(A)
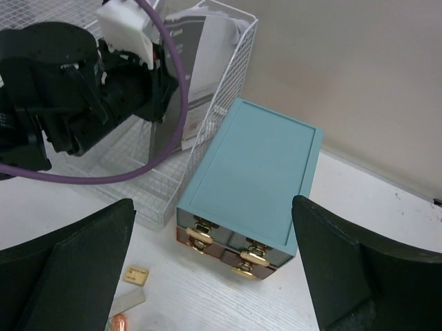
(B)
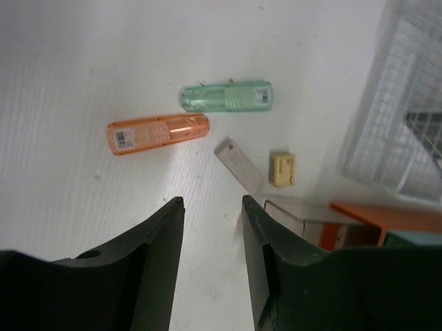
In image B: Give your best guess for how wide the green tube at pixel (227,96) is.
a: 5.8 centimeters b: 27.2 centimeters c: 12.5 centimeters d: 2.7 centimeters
d
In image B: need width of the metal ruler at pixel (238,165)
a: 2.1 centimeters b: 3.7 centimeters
a
